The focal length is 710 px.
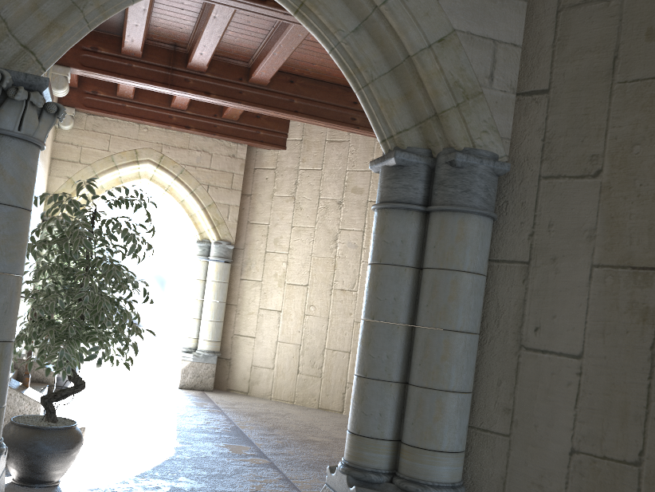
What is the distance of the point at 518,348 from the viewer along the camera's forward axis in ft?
9.00

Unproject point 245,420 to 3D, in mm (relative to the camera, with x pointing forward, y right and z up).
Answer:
(6388, -752, -1605)

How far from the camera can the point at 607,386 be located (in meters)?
2.49

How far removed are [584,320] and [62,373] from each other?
2480mm

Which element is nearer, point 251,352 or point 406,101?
point 406,101

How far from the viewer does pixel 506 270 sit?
2.84m

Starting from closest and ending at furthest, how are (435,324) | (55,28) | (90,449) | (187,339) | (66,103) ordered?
(55,28), (435,324), (90,449), (66,103), (187,339)

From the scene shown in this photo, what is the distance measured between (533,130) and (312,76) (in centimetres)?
438

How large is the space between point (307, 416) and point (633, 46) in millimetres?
5287

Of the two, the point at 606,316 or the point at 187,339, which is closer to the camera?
the point at 606,316

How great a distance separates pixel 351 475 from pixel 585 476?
88 cm

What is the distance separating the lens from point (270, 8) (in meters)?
4.59

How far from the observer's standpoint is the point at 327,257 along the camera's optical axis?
8.02 metres

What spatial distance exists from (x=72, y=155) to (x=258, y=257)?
2.36m

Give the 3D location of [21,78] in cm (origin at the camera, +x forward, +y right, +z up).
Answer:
(241, -103, 56)

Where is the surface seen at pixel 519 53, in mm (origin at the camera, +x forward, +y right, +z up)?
(2883, 765, 760)

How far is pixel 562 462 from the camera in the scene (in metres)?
2.55

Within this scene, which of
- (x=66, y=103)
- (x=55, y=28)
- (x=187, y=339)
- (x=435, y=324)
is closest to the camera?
(x=55, y=28)

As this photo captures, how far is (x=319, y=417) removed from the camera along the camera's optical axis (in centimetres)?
718

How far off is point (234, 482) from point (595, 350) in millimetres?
2414

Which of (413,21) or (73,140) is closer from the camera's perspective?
(413,21)

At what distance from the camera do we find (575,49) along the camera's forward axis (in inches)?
110

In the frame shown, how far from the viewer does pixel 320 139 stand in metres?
8.28
